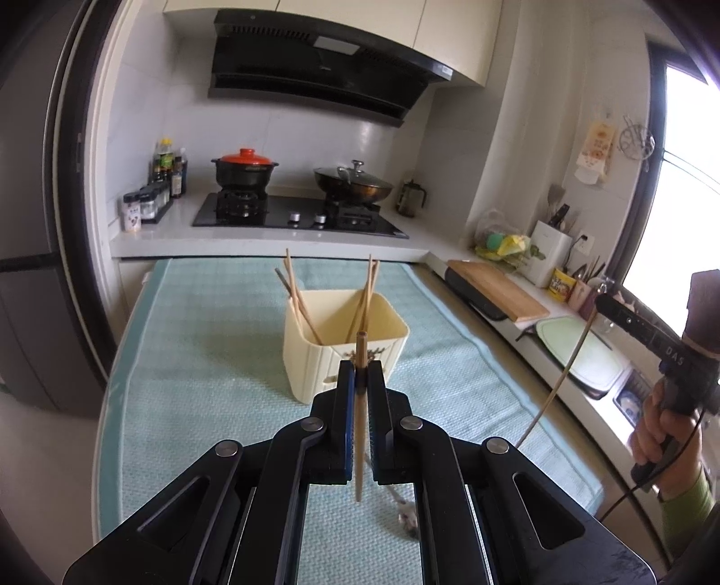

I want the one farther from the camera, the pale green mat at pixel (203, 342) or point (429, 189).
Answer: Point (429, 189)
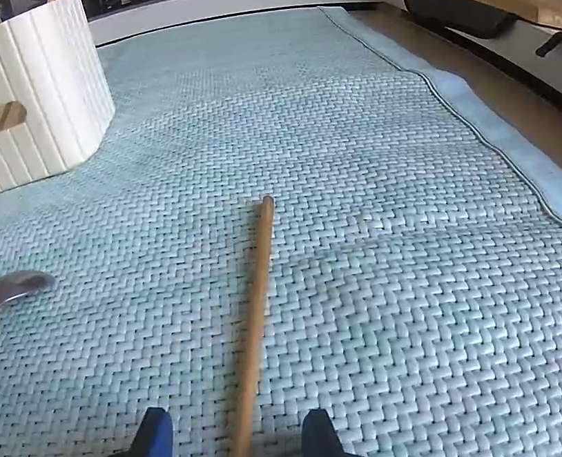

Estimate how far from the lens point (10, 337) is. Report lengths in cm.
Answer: Approx. 16.1 cm
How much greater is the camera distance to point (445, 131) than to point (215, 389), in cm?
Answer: Approx. 13.6 cm
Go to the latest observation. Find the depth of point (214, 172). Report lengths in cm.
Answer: Approx. 24.8 cm
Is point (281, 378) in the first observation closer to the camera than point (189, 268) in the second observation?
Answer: No
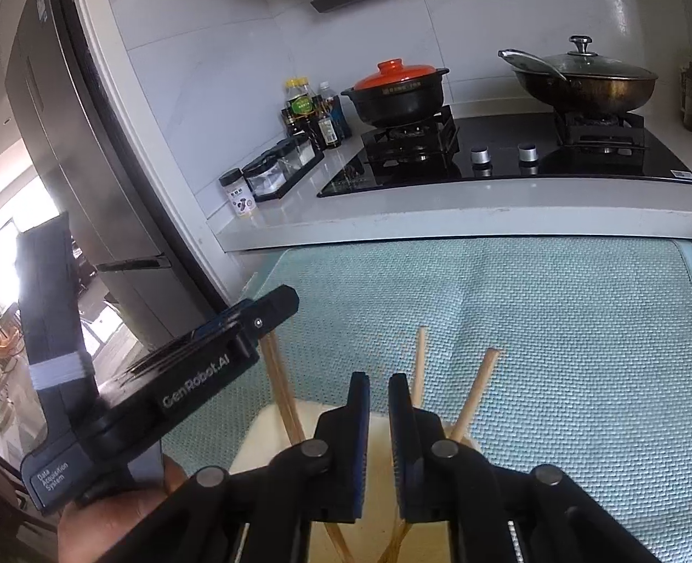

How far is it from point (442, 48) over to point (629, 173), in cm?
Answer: Approx. 63.3 cm
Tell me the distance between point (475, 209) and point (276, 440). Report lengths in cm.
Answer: Approx. 40.3 cm
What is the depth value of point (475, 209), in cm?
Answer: Approx. 45.9 cm
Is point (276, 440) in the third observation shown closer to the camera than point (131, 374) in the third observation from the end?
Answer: Yes
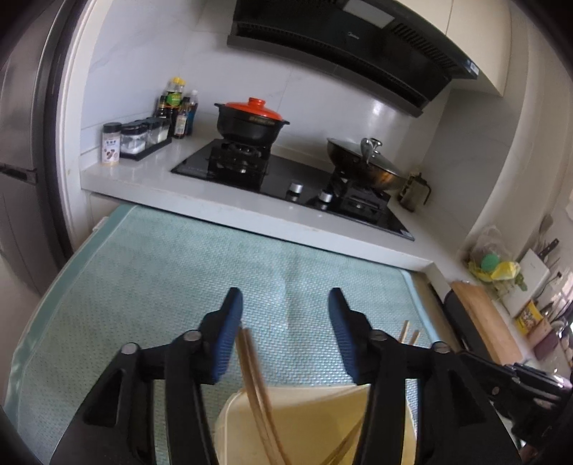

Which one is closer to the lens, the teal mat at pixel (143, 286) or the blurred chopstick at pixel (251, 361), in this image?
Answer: The blurred chopstick
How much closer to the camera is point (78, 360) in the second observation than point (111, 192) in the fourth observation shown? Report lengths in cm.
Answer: 25.6 cm
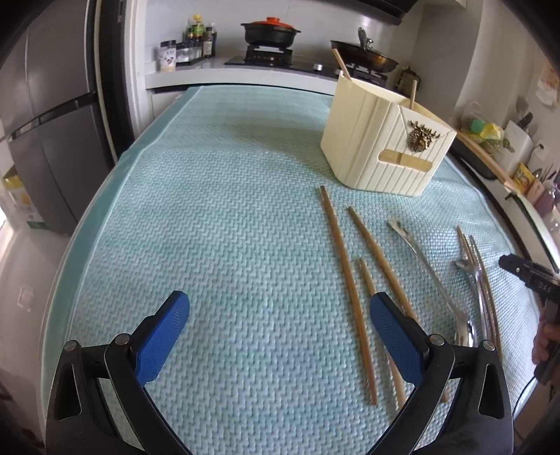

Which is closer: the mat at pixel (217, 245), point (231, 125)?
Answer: The mat at pixel (217, 245)
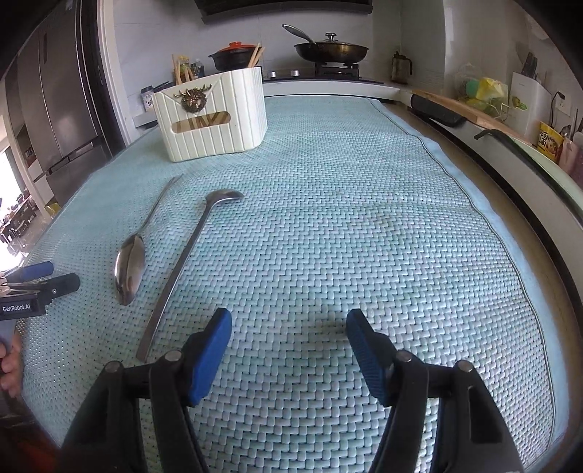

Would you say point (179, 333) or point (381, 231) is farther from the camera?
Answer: Point (381, 231)
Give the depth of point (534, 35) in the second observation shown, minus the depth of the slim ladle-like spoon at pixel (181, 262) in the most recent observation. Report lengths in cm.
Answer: 14.6 cm
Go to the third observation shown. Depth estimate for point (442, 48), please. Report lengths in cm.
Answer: Approx. 75.4 cm
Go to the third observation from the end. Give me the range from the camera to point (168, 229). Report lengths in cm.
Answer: Approx. 40.6 cm
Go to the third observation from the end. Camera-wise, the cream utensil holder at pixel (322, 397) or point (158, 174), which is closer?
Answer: The cream utensil holder at pixel (322, 397)
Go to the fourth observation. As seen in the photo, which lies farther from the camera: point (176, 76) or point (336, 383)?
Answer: Point (176, 76)
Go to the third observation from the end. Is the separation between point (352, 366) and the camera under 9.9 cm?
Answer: Yes
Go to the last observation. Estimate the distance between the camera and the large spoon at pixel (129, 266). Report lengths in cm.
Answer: Approx. 14.6 cm
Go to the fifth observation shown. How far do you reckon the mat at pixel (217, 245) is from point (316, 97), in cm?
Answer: Approx. 55.6 cm
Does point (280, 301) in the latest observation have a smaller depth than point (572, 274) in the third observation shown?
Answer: Yes
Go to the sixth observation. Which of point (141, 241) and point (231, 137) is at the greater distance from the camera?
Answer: Point (231, 137)
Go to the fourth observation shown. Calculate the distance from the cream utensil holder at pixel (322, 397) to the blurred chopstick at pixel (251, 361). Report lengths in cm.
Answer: Approx. 7.8 cm
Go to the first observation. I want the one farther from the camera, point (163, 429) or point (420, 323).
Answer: Point (420, 323)
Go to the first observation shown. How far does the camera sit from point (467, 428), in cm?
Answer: Approx. 41.0 cm
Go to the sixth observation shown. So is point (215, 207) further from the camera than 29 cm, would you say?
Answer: No
